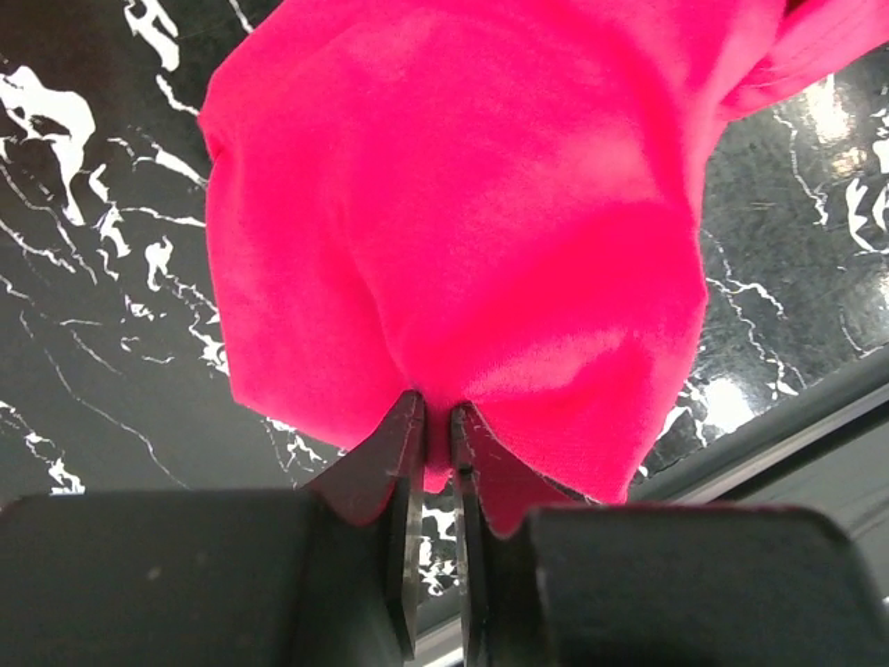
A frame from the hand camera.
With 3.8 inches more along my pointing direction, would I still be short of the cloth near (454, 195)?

nope

